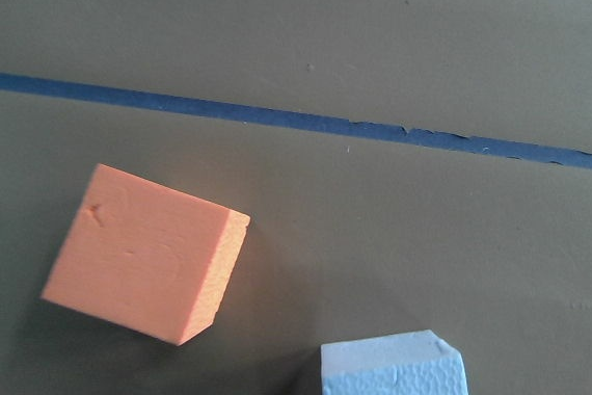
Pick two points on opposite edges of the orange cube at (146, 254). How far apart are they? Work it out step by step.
Physical size: about 5.9 cm
Edge pixels: (122, 325), (169, 188)
Size in pixels = sqrt((169 - 122)^2 + (325 - 188)^2) = 145 px
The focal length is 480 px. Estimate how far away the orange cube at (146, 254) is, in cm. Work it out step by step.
Depth = focal length * physical size / size in pixels = 480 * 5.9 / 145 = 19.5 cm
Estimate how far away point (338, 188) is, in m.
0.27
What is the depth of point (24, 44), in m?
0.28
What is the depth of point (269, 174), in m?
0.27
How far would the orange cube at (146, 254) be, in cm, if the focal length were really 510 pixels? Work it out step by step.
Depth = focal length * physical size / size in pixels = 510 * 5.9 / 145 = 20.8 cm
